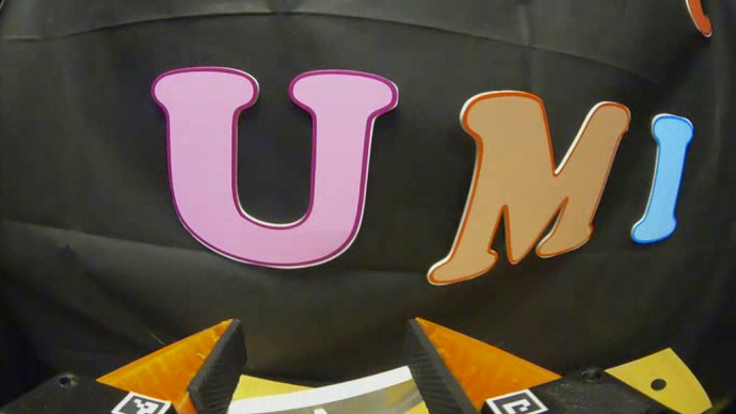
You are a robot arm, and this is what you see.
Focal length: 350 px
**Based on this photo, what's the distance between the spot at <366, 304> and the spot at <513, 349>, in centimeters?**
33.9

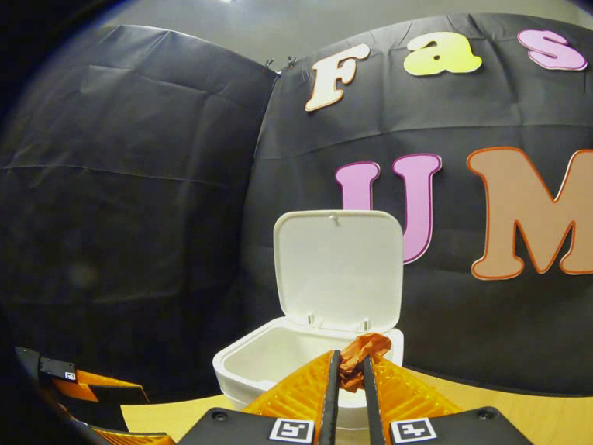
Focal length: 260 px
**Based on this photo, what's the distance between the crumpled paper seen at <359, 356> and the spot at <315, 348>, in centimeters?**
21.0

